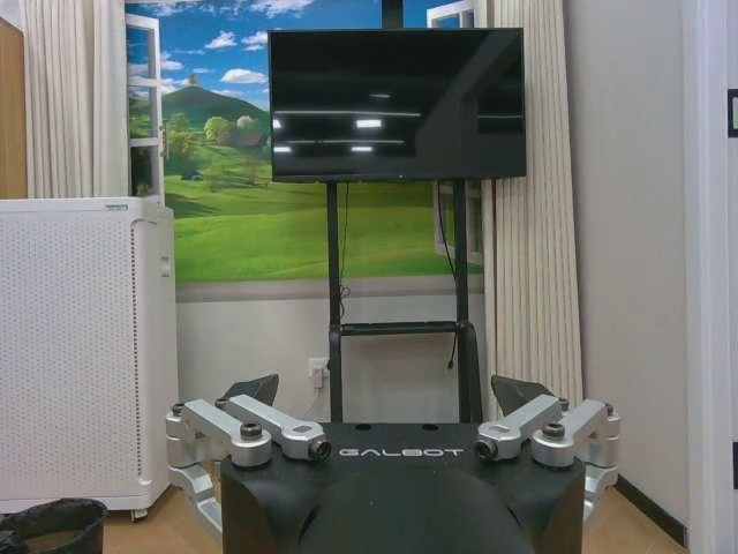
Q1. What's the depth to point (384, 167) in meters? Number only.
A1. 1.7

Q2. What's the camera depth reading for point (733, 362) in meters? Number only.
A2. 1.2

Q3. Tell me if point (187, 199) is farther away than point (390, 30). Write 1 for yes and 0 for no.
A3. 1

